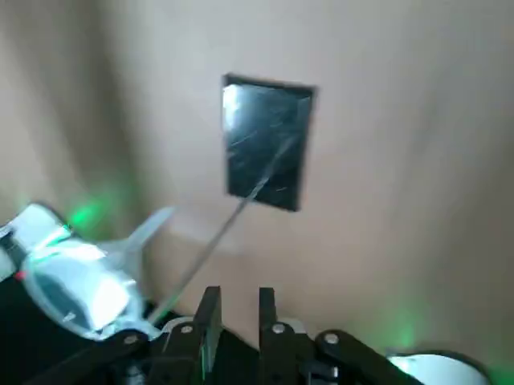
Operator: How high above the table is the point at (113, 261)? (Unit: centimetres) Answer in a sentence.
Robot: Its height is 30.1 cm.
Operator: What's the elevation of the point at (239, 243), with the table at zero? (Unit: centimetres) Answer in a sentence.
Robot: It's 0.0 cm up.
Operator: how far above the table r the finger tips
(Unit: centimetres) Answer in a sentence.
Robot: I'd estimate 32.4 cm.
